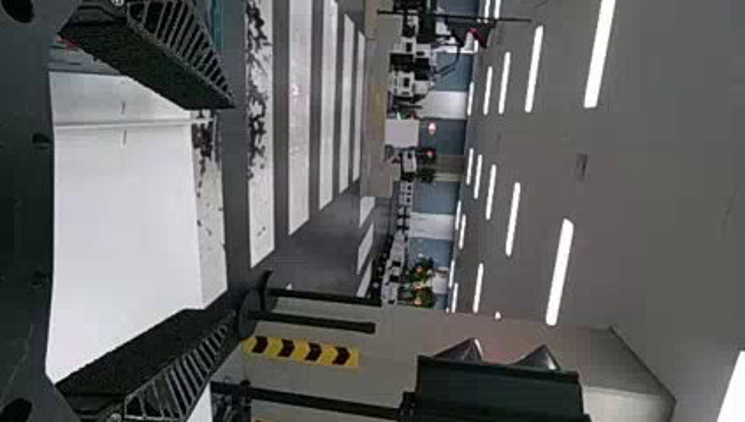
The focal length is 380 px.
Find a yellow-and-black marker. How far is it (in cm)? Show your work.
Location: (299, 350)
Opposite edges: (245, 343), (356, 359)
Size in the image = √((356 - 245)² + (359 - 343)²) = 112 px
Physical size ≈ 77.1 cm
Distance from the camera = focal length × physical size / size in the image = 380 × 77.1 / 112 = 261.6 cm
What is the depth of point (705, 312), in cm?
206.3
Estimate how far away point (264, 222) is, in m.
2.80
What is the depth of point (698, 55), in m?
2.29
